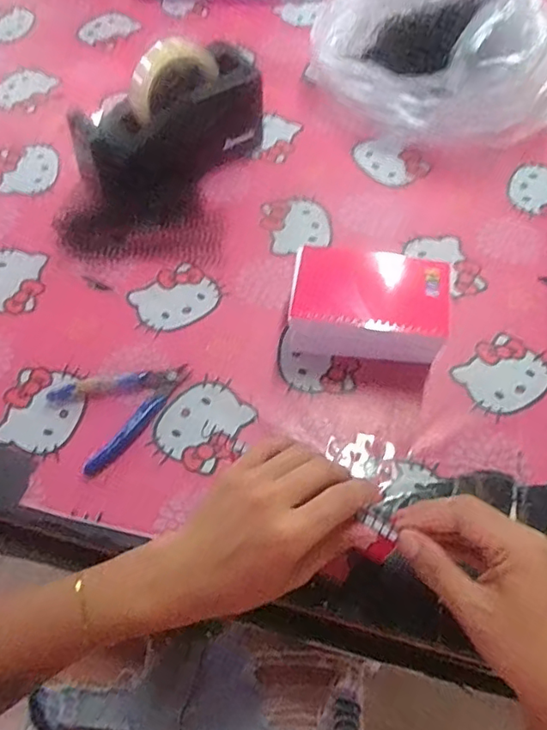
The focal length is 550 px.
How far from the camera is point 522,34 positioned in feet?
1.837

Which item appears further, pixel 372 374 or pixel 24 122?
pixel 24 122

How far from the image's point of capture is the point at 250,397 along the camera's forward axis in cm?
49.8

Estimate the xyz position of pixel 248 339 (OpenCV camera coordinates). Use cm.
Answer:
(-2.4, -2.4, 52.8)

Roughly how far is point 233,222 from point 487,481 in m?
0.362

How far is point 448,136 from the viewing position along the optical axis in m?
0.625

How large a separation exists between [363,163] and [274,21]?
12.06 inches

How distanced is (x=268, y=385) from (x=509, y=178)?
0.379 metres

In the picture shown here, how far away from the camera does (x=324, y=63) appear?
65.3cm

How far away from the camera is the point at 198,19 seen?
0.790 metres

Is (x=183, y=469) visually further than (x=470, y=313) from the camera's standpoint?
No

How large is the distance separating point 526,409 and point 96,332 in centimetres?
40.5

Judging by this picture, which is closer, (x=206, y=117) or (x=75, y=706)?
(x=75, y=706)

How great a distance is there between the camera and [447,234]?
59.5 cm

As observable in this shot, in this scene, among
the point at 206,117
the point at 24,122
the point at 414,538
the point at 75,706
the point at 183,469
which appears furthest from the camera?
the point at 24,122

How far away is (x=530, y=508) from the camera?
17.88 inches

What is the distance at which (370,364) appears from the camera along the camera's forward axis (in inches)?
20.37

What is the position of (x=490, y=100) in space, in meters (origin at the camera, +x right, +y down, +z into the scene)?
(0.230, -0.281, 0.588)

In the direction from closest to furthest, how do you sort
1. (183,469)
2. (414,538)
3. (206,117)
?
1. (414,538)
2. (183,469)
3. (206,117)

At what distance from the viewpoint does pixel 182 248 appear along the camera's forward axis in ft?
1.906

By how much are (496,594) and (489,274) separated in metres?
0.347

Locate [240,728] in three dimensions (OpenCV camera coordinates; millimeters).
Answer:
(-31, 336, 506)

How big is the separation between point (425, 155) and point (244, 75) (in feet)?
0.735
